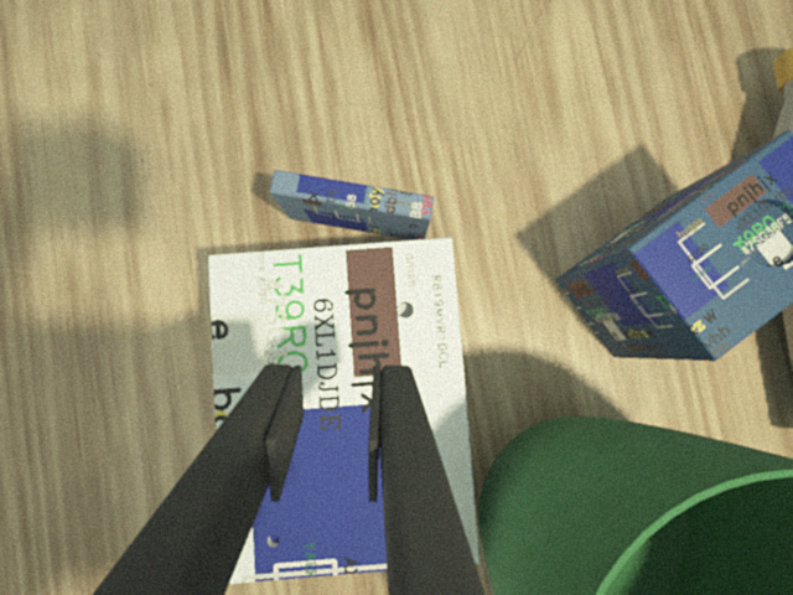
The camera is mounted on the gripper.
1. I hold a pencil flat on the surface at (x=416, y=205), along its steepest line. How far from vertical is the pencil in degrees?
90
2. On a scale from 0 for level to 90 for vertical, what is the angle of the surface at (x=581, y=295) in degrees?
90
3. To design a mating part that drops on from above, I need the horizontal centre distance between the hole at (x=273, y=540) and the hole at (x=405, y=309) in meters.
0.100
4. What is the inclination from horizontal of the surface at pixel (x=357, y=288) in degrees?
0
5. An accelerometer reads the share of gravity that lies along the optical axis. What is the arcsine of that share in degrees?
84
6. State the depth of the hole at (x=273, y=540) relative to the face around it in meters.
0.004
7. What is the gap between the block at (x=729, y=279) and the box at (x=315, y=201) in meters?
0.066
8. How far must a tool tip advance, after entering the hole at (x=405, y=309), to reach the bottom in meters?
0.009
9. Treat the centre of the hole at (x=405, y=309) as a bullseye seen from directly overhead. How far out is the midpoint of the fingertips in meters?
0.033
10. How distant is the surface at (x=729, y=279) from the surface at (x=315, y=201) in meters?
0.153
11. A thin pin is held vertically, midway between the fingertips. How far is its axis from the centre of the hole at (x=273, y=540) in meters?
0.068
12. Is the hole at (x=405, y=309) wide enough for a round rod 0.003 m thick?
Yep.
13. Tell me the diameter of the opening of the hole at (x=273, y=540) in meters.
0.005
